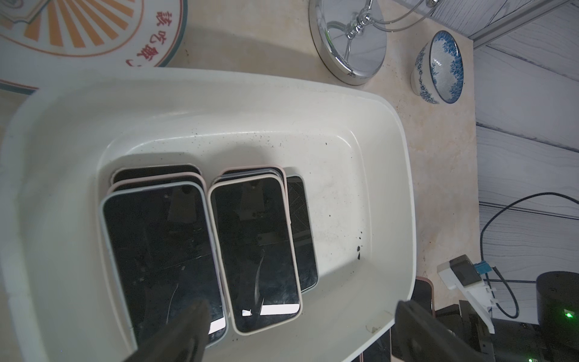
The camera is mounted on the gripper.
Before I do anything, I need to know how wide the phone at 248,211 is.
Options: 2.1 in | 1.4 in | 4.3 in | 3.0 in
3.0 in

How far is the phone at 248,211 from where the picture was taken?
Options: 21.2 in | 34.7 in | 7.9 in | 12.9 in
7.9 in

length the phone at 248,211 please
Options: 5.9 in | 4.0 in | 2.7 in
5.9 in

